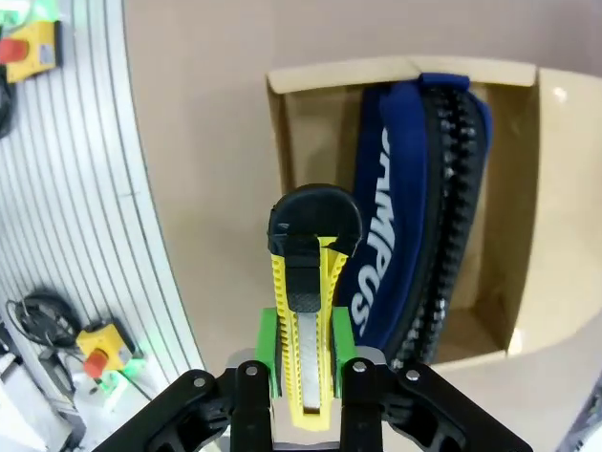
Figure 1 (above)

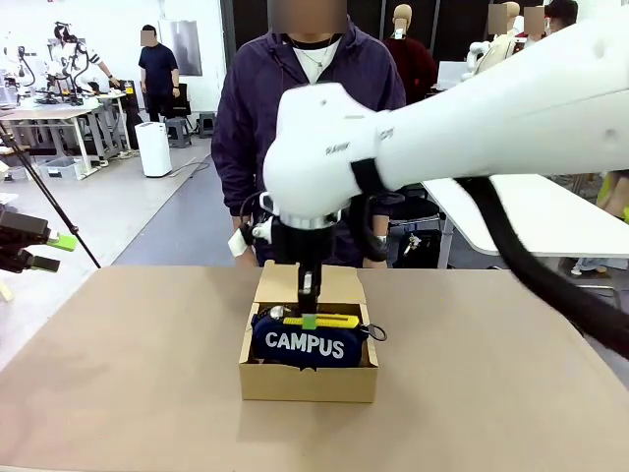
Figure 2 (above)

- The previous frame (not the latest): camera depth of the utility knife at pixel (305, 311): 14.0 cm.
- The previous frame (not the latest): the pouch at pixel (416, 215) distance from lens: 17.4 cm.
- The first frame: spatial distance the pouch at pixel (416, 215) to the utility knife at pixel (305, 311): 7.9 cm.
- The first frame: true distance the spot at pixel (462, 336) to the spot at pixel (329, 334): 20.6 cm.
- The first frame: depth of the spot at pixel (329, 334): 14.4 cm.
